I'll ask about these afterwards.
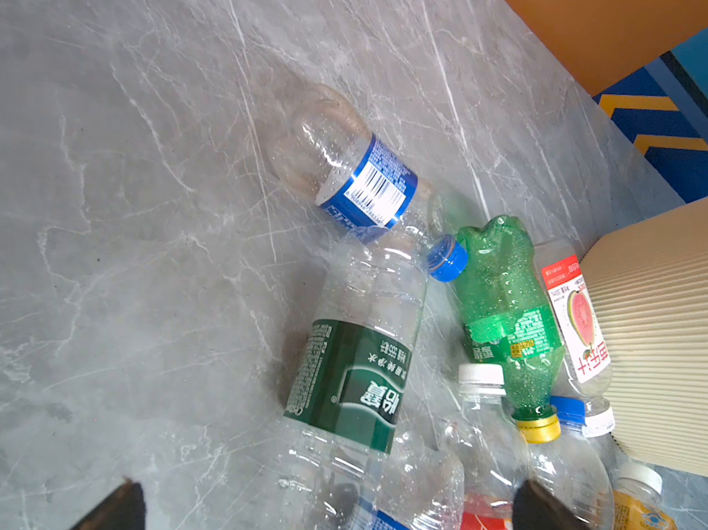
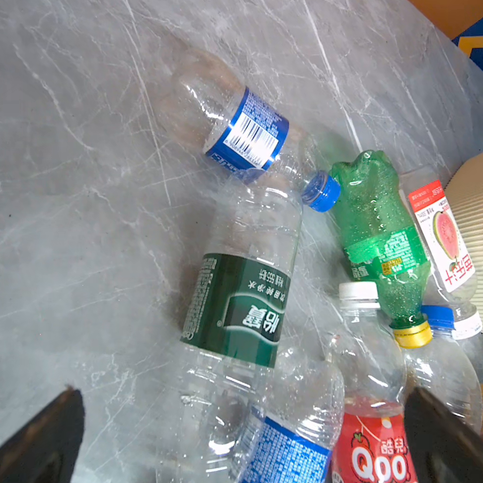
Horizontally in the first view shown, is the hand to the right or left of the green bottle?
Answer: left
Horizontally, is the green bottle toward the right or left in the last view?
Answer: right
